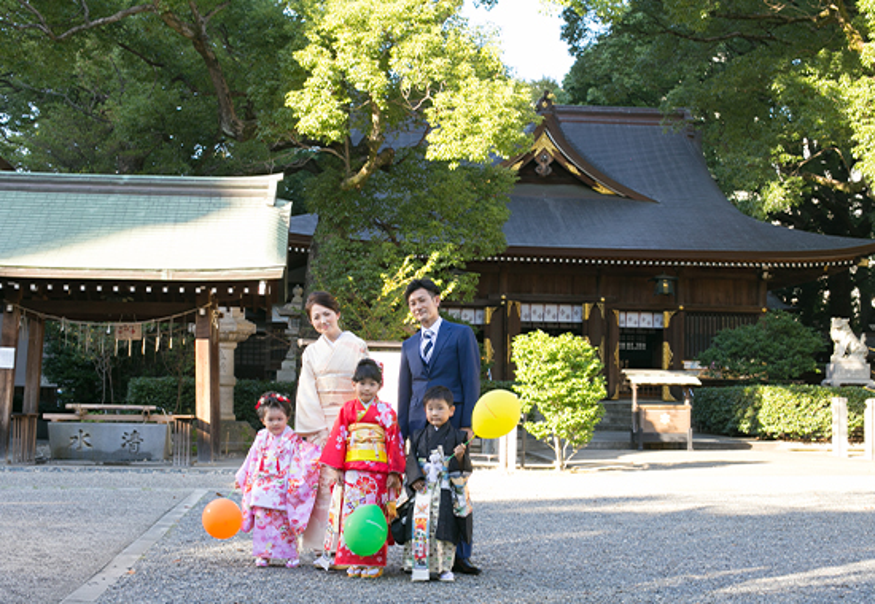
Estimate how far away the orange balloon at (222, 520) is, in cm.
416.0
